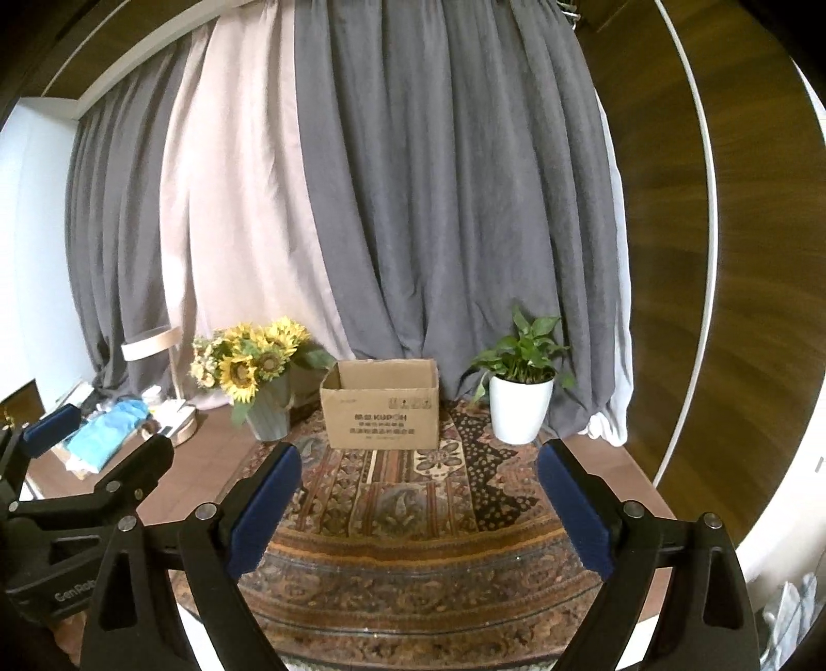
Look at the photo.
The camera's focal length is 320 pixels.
Between the box near x=374, y=404 and the white ribbed plant pot near x=517, y=406, which one is actually smaller?
The white ribbed plant pot

Going by the image alone, is the white ribbed plant pot near x=517, y=406 on the right or the left of the box near x=374, y=404?
Right

Which side of the image would the green potted plant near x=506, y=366 move toward on its way to the box near x=374, y=404, the left or the right?
Left

